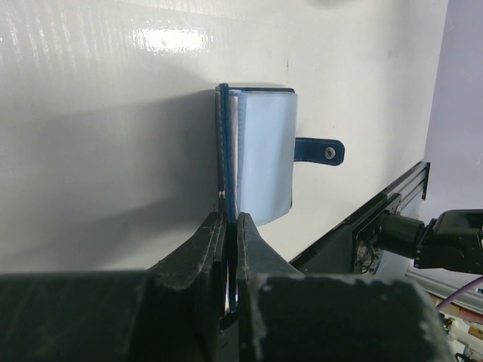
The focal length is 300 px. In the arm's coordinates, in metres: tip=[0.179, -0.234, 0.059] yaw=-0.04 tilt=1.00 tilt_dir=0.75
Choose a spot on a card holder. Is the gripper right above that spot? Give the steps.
Card holder: pixel (259, 147)
Spot straight below the gripper: (176, 195)
Gap right in the image: about 0.055 m
Gap up in the image: about 0.027 m
Image right, in the arm's axes = (cos(yaw), sin(yaw)) = (cos(-0.04), sin(-0.04)) = (0.999, -0.040)
Image up, in the arm's axes = (-sin(yaw), cos(yaw)) = (0.040, 0.999)
Move = gap right * image right + gap up * image up = 0.055 * (0.999, -0.040) + 0.027 * (0.040, 0.999) = (0.056, 0.025) m
New position = tip + move = (0.179, -0.234) + (0.056, 0.025) = (0.235, -0.209) m
Distance to move = sqrt(0.056^2 + 0.025^2) = 0.061 m
Lined up (within 0.02 m)? 0.061 >= 0.02, so no
